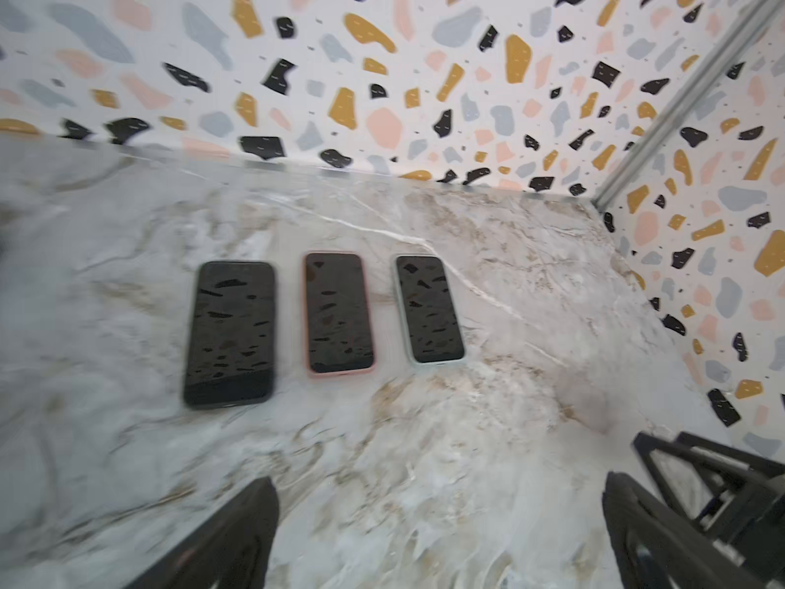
Operator: depth from camera for the pink case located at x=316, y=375
Tell me briefly.
Robot: 34.3 cm from the camera.
Operator: depth from camera for the pink-cased phone
Tell me briefly.
Robot: 35.3 cm from the camera.
Operator: Estimate the left/right move needed to align the gripper with the pink case. Tell me briefly.
Robot: Approximately 12.7 cm left.
Operator: What direction, left or right, puts the gripper in line with the pink-cased phone? Tell me briefly.
Robot: Left, that's it.
